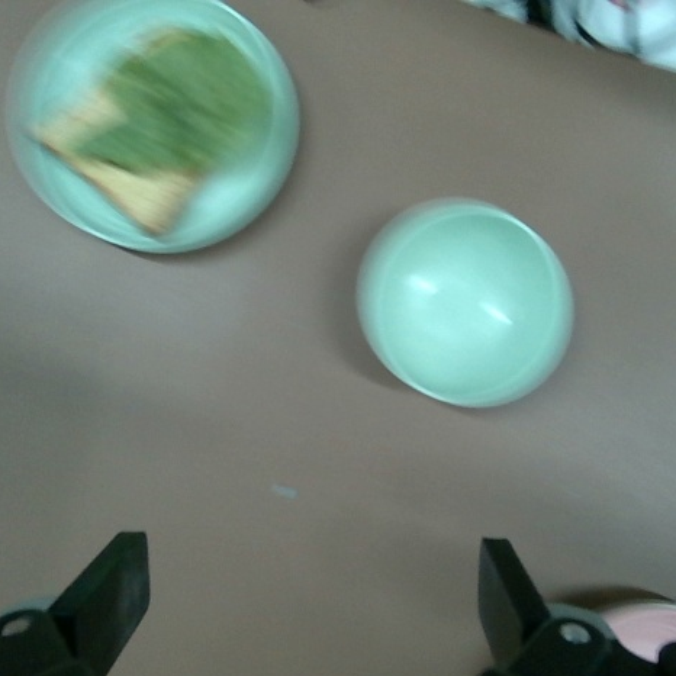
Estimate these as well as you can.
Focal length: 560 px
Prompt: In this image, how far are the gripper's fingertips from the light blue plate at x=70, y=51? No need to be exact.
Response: about 445 millimeters

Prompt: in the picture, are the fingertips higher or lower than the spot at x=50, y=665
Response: higher

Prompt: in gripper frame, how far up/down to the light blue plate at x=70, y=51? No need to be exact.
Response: up 271 millimeters

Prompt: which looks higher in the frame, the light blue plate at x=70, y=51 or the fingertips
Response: the light blue plate at x=70, y=51

